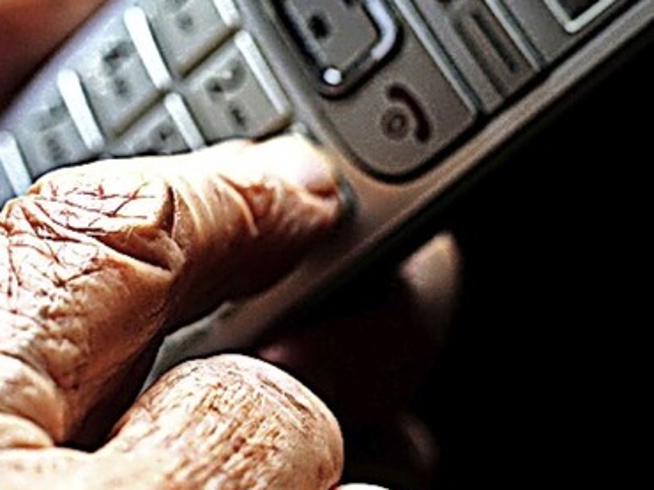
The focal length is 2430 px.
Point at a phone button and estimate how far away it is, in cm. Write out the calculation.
Location: (405, 114)
Opposite edges: (347, 145), (458, 84)
Span in pixels = √((458 − 347)² + (145 − 84)²) = 127 px
True span ≈ 1.6 cm
Distance from the camera = focal length × true span ÷ span in pixels = 2430 × 1.6 ÷ 127 = 30.6 cm
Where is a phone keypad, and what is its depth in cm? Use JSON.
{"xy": [122, 103], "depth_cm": 32.7}
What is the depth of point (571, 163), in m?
0.407
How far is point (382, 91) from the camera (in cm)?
30.7
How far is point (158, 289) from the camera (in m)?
0.256
